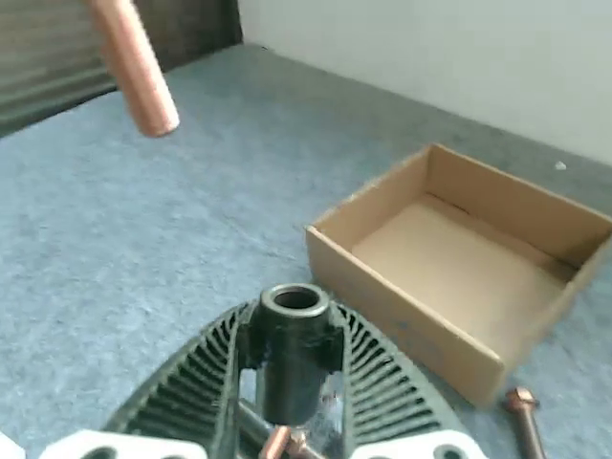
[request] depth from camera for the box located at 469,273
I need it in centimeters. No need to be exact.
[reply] 33 cm
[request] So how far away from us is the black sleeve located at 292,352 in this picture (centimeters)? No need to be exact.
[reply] 11 cm
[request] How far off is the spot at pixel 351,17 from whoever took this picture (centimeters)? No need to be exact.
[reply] 56 cm
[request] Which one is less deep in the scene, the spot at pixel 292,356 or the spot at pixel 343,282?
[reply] the spot at pixel 292,356
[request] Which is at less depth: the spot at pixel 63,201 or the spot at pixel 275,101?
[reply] the spot at pixel 63,201
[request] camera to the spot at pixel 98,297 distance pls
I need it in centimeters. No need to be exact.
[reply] 34 cm
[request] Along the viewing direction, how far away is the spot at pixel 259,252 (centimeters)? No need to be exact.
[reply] 37 cm
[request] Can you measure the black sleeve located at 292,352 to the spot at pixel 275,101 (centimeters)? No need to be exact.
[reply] 51 cm
